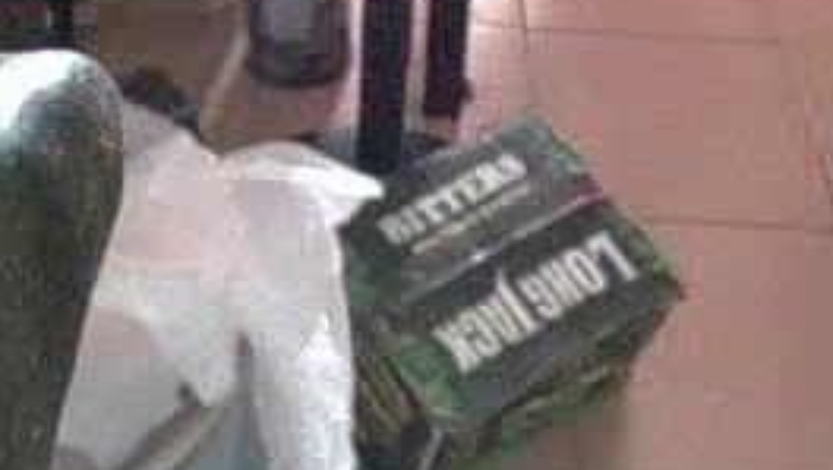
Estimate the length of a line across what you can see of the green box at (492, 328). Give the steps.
Physical size ≈ 20.1 cm
Opposite edges: (402, 176), (545, 418)
Size in pixels = sqrt((545 - 402)^2 + (418 - 176)^2) = 281 px
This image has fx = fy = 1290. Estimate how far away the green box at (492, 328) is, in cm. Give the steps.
Distance from the camera = focal length * physical size / size in pixels = 1290 * 20.1 / 281 = 92.3 cm
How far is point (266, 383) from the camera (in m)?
0.58
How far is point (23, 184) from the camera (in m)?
0.08
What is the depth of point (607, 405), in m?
0.99
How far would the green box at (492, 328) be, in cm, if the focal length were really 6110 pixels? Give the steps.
Distance from the camera = focal length * physical size / size in pixels = 6110 * 20.1 / 281 = 437.0 cm
